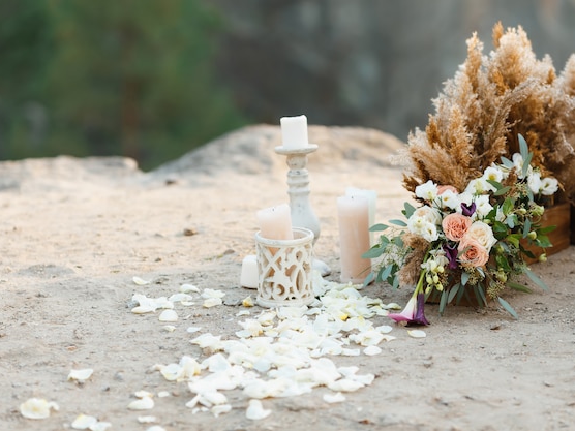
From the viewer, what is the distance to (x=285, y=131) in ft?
10.4

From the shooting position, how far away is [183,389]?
7.05 ft

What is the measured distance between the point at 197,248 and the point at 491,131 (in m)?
1.40

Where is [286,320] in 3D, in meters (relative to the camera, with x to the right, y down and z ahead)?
(0.00, 0.34, 2.62)

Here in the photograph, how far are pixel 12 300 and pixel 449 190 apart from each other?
156cm

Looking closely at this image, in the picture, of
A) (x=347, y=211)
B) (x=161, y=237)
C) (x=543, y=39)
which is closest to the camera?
(x=347, y=211)

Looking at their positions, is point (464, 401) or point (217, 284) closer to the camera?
point (464, 401)

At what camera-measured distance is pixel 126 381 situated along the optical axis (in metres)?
2.20

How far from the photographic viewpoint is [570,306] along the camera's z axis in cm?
275

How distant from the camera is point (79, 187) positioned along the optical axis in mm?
5273

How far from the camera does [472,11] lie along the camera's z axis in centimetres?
1244

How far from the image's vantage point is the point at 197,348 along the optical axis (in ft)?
7.96

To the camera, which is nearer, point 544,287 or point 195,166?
point 544,287

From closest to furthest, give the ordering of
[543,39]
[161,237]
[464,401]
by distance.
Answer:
1. [464,401]
2. [161,237]
3. [543,39]

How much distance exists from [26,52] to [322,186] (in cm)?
883

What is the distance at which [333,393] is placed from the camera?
6.88ft

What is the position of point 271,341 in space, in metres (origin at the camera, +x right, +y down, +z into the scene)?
(-0.05, 0.38, 2.46)

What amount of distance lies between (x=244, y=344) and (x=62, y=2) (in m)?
9.69

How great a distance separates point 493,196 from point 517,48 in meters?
0.67

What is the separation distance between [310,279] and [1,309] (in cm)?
106

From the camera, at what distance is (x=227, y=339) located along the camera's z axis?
8.22 feet

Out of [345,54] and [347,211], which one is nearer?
[347,211]

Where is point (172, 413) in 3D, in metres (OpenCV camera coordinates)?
(-0.29, 0.49, 2.01)
